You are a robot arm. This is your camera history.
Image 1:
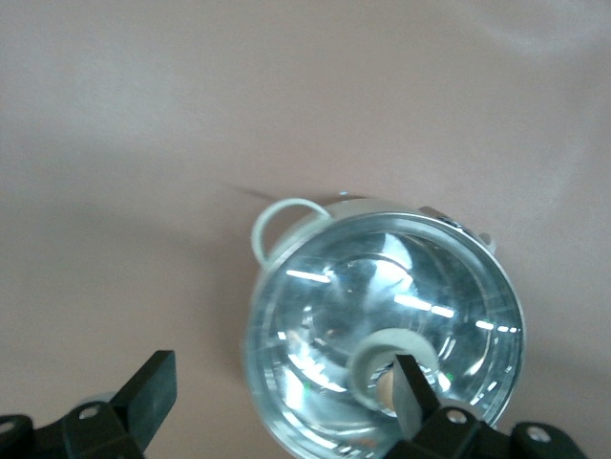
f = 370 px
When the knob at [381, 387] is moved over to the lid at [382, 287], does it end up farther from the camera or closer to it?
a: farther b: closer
a: farther
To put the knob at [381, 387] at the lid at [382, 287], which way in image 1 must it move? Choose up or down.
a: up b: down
a: up
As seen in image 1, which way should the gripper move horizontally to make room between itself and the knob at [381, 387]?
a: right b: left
b: left
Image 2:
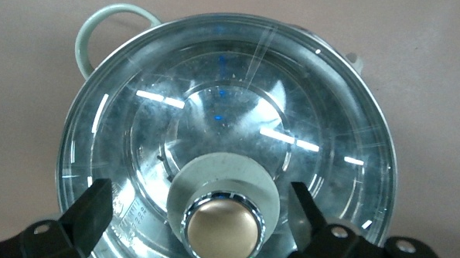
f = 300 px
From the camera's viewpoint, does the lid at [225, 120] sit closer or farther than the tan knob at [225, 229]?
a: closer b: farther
b: farther
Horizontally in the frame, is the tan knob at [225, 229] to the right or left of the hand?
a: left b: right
b: right
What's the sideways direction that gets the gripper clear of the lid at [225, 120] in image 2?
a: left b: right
a: left
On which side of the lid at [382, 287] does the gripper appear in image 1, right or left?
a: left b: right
a: left
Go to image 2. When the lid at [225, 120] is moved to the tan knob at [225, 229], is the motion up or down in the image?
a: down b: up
a: down
